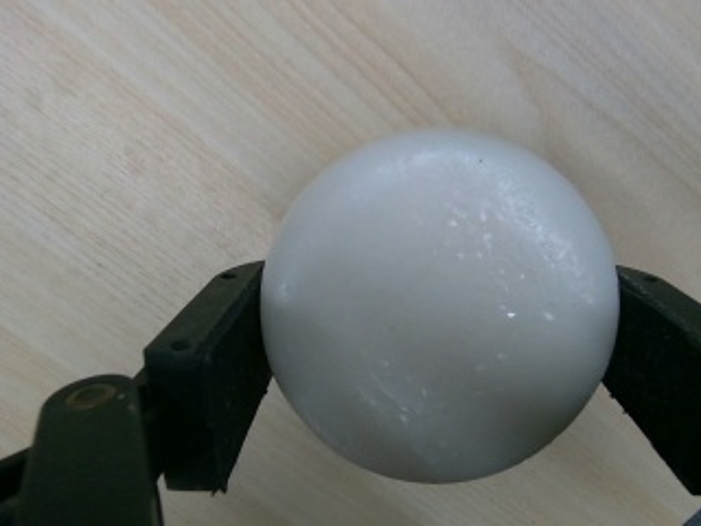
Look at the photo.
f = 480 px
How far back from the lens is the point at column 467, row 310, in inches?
Close to 2.8 inches.
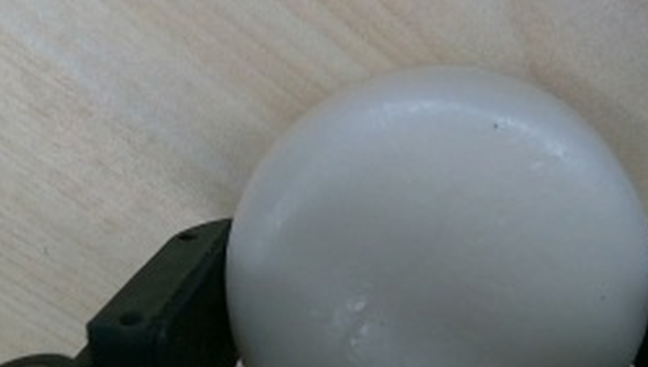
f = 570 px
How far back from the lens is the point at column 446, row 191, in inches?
Close to 2.7 inches.
